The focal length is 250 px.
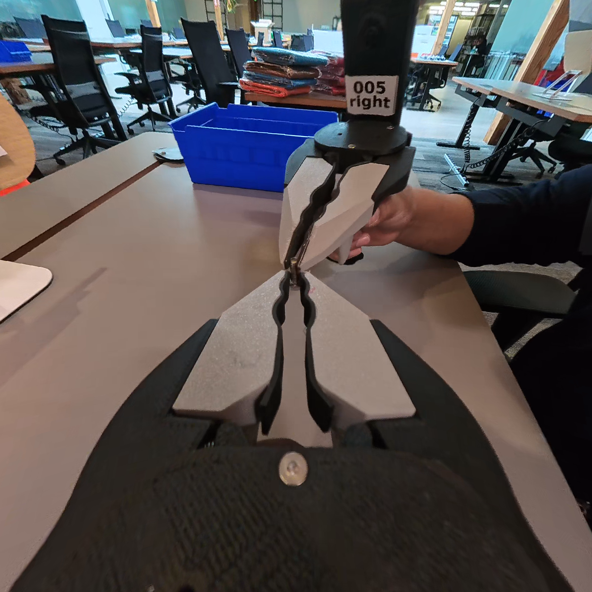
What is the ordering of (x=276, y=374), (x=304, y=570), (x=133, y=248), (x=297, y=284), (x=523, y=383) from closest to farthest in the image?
(x=304, y=570) → (x=276, y=374) → (x=297, y=284) → (x=523, y=383) → (x=133, y=248)

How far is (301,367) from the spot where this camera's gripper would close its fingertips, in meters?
0.114

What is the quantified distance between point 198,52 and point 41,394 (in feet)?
7.642

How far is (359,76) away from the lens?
18.1cm

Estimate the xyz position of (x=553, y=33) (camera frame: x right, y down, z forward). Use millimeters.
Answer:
(2810, -2861, 2706)

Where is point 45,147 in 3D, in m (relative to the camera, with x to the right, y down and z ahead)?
(-2.778, -1.641, 2.751)

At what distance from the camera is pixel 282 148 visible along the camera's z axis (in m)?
0.420

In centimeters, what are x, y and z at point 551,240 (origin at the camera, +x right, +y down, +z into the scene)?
(30.2, -6.5, 29.3)

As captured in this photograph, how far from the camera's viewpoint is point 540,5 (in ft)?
12.075

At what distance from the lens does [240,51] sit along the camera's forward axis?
7.397 ft

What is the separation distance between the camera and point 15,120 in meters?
0.232

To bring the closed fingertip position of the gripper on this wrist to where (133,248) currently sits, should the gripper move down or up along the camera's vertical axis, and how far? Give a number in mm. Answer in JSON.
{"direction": "up", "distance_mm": 51}

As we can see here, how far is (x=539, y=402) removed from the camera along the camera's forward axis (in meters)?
0.267

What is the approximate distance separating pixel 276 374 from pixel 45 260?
1.341 ft

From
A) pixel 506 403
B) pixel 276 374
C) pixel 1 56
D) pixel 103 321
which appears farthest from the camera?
pixel 1 56

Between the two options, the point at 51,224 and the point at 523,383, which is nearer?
the point at 523,383

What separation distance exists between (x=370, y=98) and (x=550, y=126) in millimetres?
2295

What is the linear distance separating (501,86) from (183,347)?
11.395ft

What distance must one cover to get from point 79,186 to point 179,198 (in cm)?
20.1

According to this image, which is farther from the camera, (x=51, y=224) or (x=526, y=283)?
(x=526, y=283)

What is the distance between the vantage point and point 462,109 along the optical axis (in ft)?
15.781

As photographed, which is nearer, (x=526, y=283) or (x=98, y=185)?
(x=526, y=283)

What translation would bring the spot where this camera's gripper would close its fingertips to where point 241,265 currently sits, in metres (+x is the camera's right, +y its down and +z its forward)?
(-0.072, -0.026, 0.179)

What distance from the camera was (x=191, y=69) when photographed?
3793 millimetres

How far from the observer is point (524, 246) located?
311 millimetres

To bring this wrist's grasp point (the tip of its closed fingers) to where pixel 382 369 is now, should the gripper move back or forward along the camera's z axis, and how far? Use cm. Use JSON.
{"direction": "back", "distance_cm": 7.7}

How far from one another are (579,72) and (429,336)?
8.997 feet
